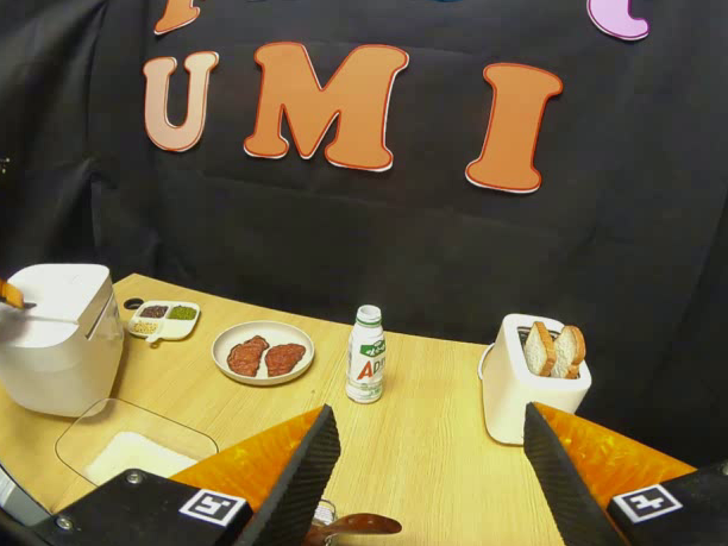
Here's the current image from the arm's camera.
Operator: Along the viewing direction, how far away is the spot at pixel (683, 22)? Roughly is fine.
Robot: 40 cm or so.
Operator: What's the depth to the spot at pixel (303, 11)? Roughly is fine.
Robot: It's roughly 63 cm from the lens.
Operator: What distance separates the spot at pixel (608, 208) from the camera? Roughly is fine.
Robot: The camera is 65 cm from the spot at pixel (608, 208).
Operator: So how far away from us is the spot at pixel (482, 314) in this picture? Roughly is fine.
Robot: About 83 cm.
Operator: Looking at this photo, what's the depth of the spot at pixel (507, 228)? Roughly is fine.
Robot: About 73 cm.
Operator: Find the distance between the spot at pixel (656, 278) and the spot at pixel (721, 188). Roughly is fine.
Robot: Roughly 29 cm in a straight line.
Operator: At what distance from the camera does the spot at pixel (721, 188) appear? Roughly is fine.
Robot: The camera is 53 cm from the spot at pixel (721, 188).
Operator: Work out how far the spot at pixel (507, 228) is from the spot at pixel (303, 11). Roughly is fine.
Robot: 70 cm
